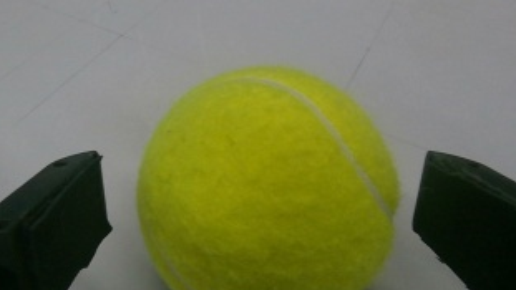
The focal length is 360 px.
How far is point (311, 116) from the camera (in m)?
0.073
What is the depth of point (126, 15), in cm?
20.6
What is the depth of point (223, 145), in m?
0.070
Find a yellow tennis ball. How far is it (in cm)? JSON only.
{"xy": [266, 198], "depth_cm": 6.7}
